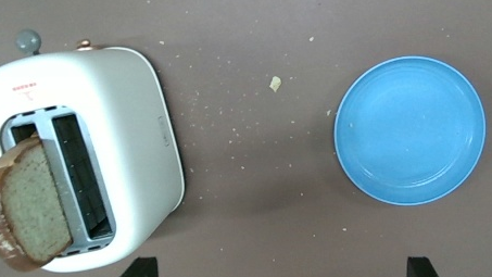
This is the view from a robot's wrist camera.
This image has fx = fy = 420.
**Question:** Would a 0.11 m forward shift leave the gripper's fingertips beyond the toast slice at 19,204?
**Answer:** no

**Question:** If the blue plate at 410,128 stays put, which way does the toast slice go to reach it, right or left?
**Answer:** right

**Question:** From what you can see on screen, is the toaster up or down from the toast slice?
**Answer:** up

**Question:** Keeping the toaster where it is, which way must the blue plate at 410,128 be moved to reach it, right or left?
**Answer:** left

**Question:** Up or down in the image: which way must the blue plate at 410,128 move to reach the toast slice?
**Answer:** down

**Question:** The toast slice is fixed. To meet it, should the blue plate at 410,128 go farther from the camera or closer to the camera? Reply with one of those two words.
**Answer:** closer

